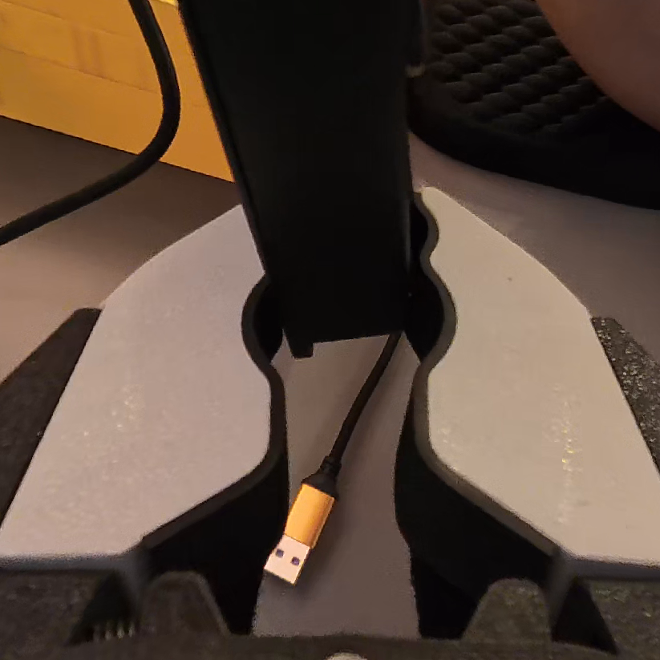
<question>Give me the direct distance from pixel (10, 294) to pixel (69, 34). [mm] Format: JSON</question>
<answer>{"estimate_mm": 100}</answer>
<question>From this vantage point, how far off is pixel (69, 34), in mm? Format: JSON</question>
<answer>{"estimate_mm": 217}</answer>
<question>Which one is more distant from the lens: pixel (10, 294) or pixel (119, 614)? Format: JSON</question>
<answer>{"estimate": "pixel (10, 294)"}</answer>
